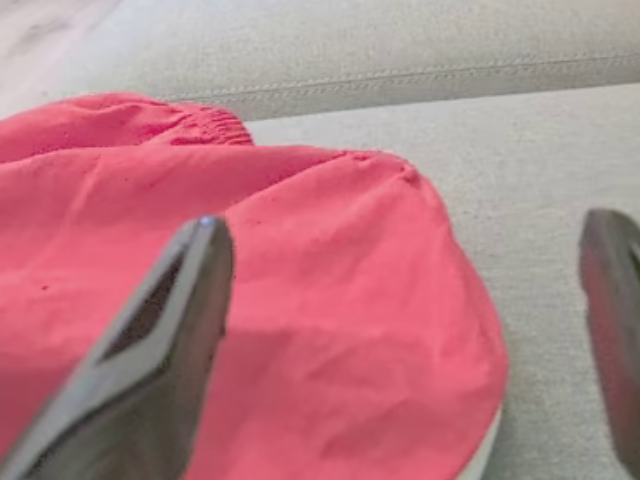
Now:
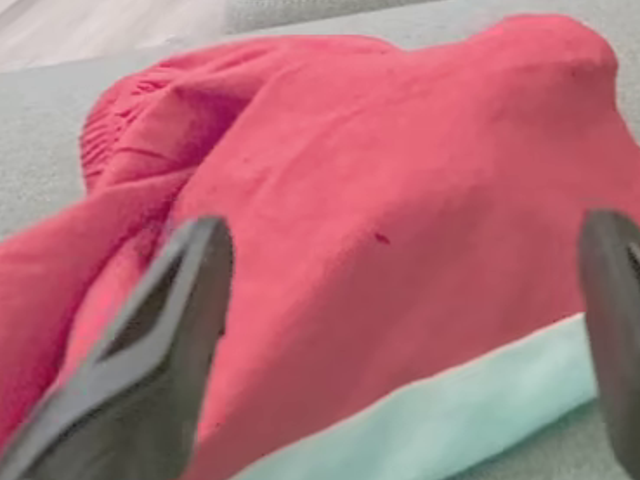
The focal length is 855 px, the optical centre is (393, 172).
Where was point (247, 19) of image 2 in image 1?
hidden
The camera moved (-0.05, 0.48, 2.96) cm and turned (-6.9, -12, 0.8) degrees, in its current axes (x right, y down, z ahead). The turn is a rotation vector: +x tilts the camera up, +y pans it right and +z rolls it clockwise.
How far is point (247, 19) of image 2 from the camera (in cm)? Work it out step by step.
Same point in image 1: hidden, so can't triangulate
Depth: about 66.6 cm
